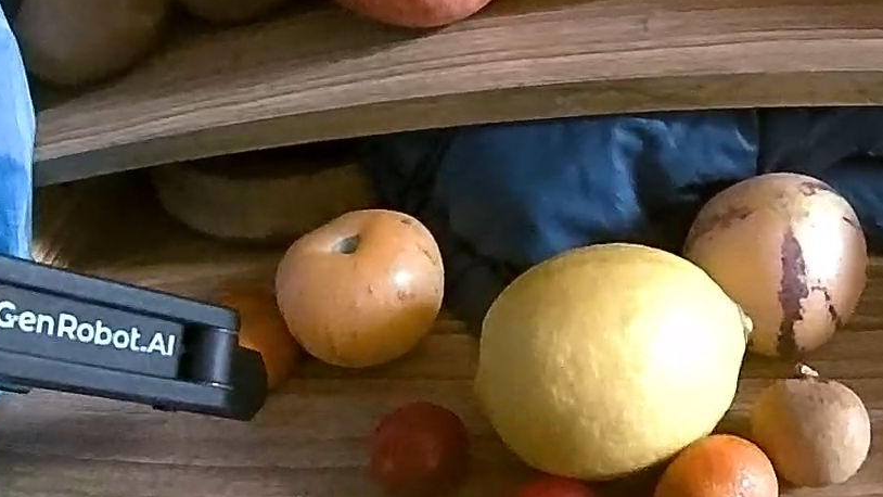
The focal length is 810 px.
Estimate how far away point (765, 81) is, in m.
0.188
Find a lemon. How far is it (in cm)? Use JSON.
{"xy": [610, 359], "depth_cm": 17.0}
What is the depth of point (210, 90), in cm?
23.7
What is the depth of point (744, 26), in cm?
19.7
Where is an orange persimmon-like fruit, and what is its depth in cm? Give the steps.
Position in the image: (360, 289)
Opposite edges: (290, 331), (439, 249)
Apparent size = sqrt((439 - 290)**2 + (331 - 249)**2) = 170 px
Real size ~ 4.8 cm
Depth = focal length * real size / apparent size = 810 * 4.8 / 170 = 22.9 cm
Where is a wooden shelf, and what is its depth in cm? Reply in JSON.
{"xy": [618, 53], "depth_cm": 20.0}
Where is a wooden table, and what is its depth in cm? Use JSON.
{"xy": [184, 487], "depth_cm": 22.9}
